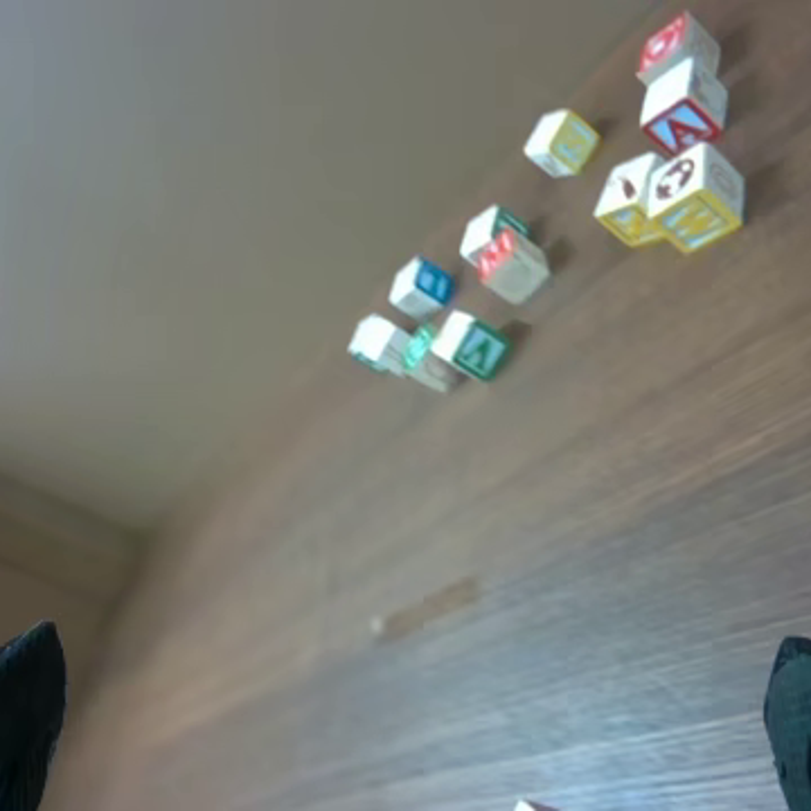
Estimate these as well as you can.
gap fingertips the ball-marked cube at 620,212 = 12.0 in.
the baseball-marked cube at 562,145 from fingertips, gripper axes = Right: 3.5 in; up: 1.1 in; forward: 16.6 in.
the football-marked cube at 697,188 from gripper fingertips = 10.8 in.
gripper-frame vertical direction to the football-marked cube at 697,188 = Up.
